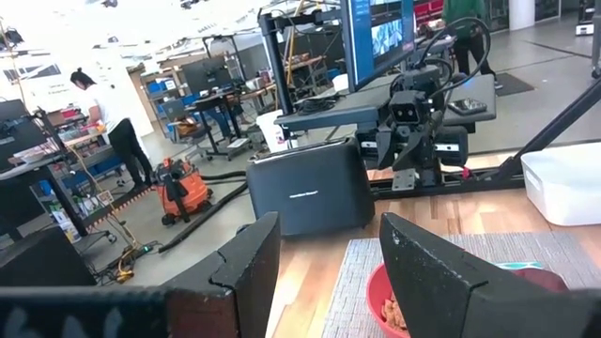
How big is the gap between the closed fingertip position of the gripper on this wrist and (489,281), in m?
0.06

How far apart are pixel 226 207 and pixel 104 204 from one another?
4.987 ft

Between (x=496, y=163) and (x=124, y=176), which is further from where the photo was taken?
(x=124, y=176)

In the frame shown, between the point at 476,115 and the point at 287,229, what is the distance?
67.0 cm

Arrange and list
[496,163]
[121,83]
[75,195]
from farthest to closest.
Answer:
[121,83]
[75,195]
[496,163]

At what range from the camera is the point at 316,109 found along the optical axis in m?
1.15

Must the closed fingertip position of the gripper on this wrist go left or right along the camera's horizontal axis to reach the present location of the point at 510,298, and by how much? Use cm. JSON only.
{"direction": "right", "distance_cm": 2.5}

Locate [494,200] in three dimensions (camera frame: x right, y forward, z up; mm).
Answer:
(381, 601, -57)

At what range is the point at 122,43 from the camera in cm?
459.2

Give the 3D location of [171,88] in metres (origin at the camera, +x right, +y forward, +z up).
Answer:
(-2.145, 4.925, 1.351)

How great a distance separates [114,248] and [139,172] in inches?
59.35

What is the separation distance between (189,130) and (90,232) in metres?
2.11

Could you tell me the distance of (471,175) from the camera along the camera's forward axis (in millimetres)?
674

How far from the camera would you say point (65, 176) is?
116.49 inches

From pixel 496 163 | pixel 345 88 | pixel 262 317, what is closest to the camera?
pixel 262 317

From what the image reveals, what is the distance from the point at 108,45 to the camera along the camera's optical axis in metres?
4.54

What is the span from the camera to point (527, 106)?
3.15 metres

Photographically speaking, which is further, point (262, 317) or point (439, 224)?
point (439, 224)

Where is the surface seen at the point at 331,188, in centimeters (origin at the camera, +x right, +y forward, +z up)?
(5.2, 57.5, -3.1)

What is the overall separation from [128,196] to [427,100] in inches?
157.72

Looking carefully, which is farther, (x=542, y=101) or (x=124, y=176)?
(x=124, y=176)

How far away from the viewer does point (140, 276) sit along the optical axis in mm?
2256

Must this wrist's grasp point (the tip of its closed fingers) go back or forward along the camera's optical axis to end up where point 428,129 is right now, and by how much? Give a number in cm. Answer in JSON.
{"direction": "forward", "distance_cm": 39.2}

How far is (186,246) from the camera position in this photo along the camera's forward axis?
8.132ft

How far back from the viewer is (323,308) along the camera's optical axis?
473 millimetres

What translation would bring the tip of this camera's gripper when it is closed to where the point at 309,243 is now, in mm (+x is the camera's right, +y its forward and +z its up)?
(3, 532, -132)

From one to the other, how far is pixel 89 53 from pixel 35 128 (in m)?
2.56
